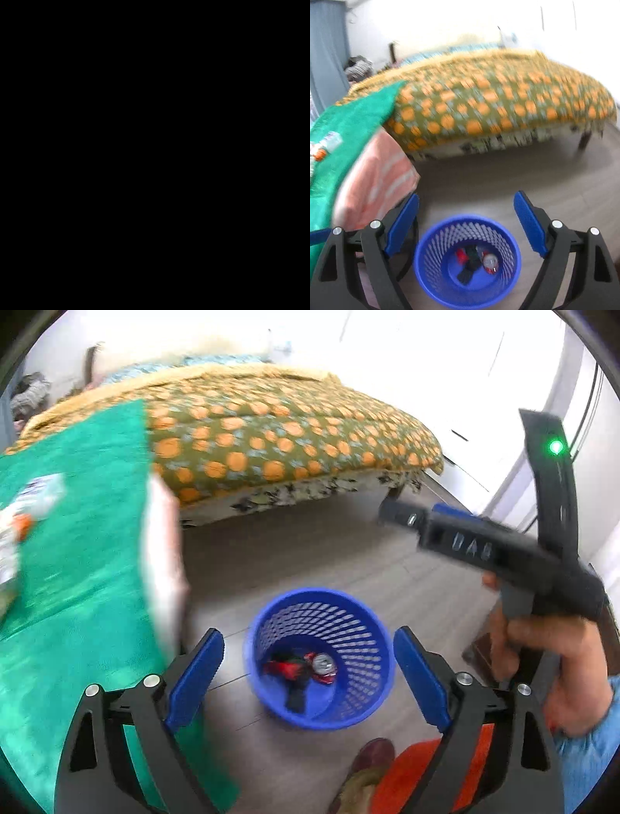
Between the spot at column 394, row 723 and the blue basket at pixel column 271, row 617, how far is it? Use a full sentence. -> In the real scene, the blue basket at pixel column 271, row 617 and the spot at column 394, row 723 are separated by 47.0 centimeters, point to point.
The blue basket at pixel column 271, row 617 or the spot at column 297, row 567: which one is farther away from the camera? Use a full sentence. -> Out of the blue basket at pixel column 271, row 617 and the spot at column 297, row 567, the one further from the camera is the spot at column 297, row 567.
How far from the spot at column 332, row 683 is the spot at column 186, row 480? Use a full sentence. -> A straight line from the spot at column 186, row 480 to the spot at column 332, row 683 would be 56.6 centimeters long.
